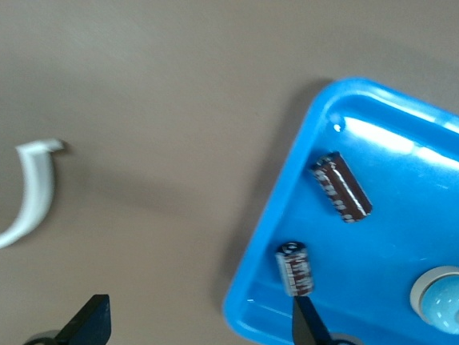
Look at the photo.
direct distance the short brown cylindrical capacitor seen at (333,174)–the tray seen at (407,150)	8.2 cm
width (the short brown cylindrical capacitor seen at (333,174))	2.6 cm
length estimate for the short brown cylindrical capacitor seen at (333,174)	6.5 cm
